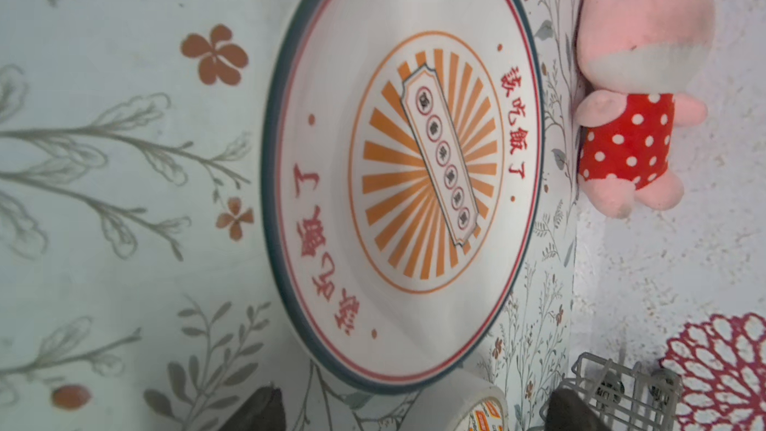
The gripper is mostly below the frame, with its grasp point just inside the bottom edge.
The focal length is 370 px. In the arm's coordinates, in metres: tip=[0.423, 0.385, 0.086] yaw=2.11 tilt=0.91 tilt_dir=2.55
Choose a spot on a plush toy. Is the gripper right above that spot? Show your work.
Plush toy: at (645, 28)
Where the gripper would land: (320, 355)
Error right in the image ~ 0.254 m
Error up in the image ~ 0.142 m
Image right, in the arm's axes = (cos(yaw), sin(yaw)) = (cos(2.11), sin(2.11)) = (-0.513, 0.858)
Image up, in the arm's axes = (-sin(yaw), cos(yaw)) = (-0.858, -0.513)
Move = error right * image right + error up * image up = 0.254 * (-0.513, 0.858) + 0.142 * (-0.858, -0.513) = (-0.252, 0.145) m
Target = tip + move = (0.423, 0.385) + (-0.252, 0.145) = (0.171, 0.530) m
Distance to move = sqrt((-0.252)**2 + 0.145**2) = 0.291 m
Lined up (within 0.02 m)? 0.291 >= 0.02, so no
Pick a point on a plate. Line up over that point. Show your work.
Plate: at (404, 143)
Where the gripper would land: (320, 355)
Error right in the image ~ 0.050 m
Error up in the image ~ 0.064 m
Image right, in the arm's axes = (cos(yaw), sin(yaw)) = (cos(2.11), sin(2.11)) = (-0.513, 0.858)
Image up, in the arm's axes = (-sin(yaw), cos(yaw)) = (-0.858, -0.513)
Move = error right * image right + error up * image up = 0.050 * (-0.513, 0.858) + 0.064 * (-0.858, -0.513) = (-0.081, 0.010) m
Target = tip + move = (0.423, 0.385) + (-0.081, 0.010) = (0.342, 0.395) m
Distance to move = sqrt((-0.081)**2 + 0.010**2) = 0.082 m
Already lined up (within 0.02 m)? 0.082 >= 0.02, so no
